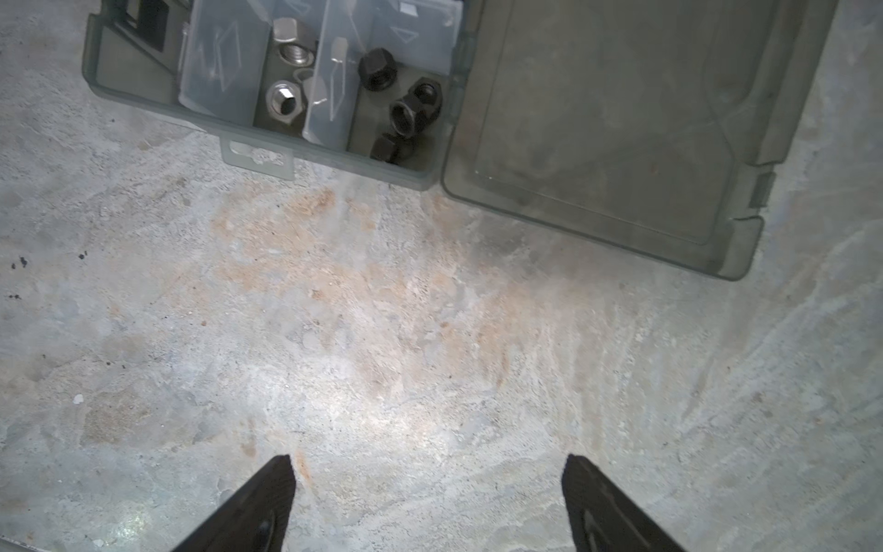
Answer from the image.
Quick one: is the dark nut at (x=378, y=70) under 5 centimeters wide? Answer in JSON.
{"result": true}
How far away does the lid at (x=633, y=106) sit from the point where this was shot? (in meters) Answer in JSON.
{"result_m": 0.202}
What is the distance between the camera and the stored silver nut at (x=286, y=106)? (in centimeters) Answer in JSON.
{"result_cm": 21.1}
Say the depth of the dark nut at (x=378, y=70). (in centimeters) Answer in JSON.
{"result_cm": 18.6}
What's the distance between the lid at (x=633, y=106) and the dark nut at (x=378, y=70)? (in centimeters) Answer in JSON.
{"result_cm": 16.5}
